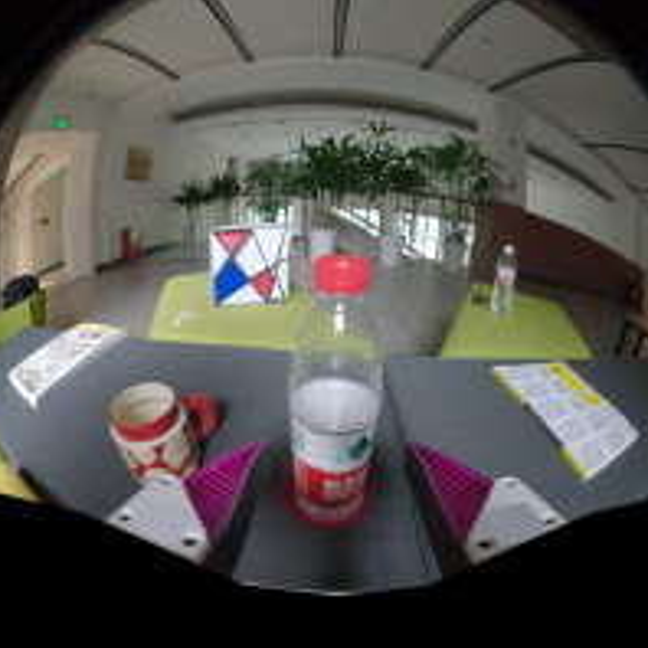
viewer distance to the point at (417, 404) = 1.3 ft
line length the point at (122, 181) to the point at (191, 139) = 8.2 ft
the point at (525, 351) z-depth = 1.9 ft
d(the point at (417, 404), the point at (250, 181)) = 20.0 ft
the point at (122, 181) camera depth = 11.6 ft
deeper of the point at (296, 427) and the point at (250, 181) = The point at (250, 181)
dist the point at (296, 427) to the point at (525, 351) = 2.1 ft
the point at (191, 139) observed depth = 16.9 ft
